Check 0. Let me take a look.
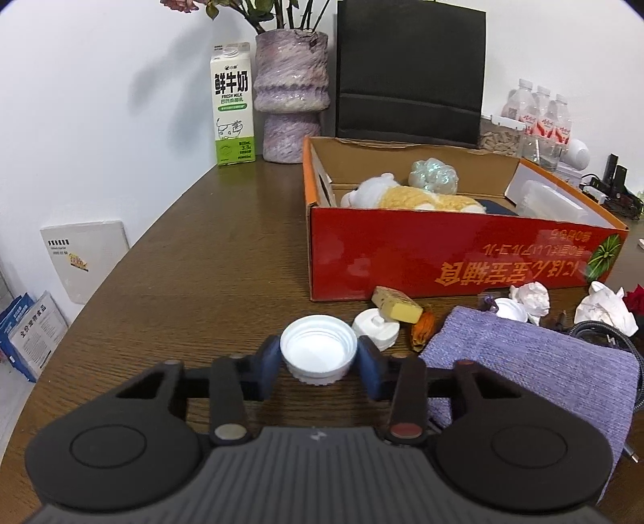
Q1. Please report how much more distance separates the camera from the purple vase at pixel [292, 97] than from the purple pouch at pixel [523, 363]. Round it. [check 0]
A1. 0.29 m more distance.

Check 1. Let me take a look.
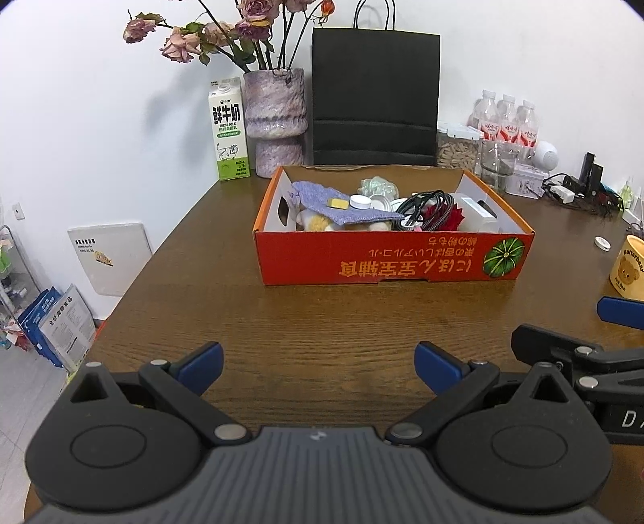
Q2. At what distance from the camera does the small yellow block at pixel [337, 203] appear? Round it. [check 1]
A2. Roughly 0.36 m from the viewpoint.

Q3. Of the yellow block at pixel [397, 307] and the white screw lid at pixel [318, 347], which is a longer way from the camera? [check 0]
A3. The farther one is the yellow block.

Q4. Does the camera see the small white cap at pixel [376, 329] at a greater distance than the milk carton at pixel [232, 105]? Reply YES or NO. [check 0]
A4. NO.

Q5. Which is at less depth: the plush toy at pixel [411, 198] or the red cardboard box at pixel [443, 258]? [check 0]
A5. I'd say the red cardboard box.

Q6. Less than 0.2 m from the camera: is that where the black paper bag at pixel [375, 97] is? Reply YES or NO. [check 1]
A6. NO.

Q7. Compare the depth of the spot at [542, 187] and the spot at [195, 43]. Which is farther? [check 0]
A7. The spot at [195, 43].

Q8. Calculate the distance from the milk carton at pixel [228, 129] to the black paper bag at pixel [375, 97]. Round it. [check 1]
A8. I'd say 0.32 m.

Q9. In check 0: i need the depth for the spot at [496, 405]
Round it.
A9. Estimated at 0.06 m.

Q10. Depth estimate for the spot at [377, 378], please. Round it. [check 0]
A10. 0.10 m from the camera.

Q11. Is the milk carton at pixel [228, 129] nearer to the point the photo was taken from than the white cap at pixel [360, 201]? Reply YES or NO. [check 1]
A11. NO.

